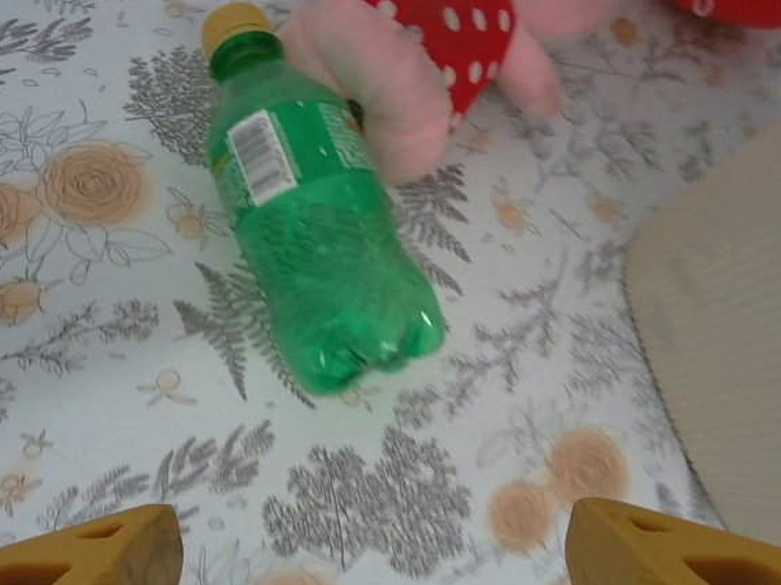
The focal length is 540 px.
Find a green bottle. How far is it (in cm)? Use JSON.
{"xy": [321, 245], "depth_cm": 18.6}
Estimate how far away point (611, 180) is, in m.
0.299
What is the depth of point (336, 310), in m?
0.183
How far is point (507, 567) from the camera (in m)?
0.226
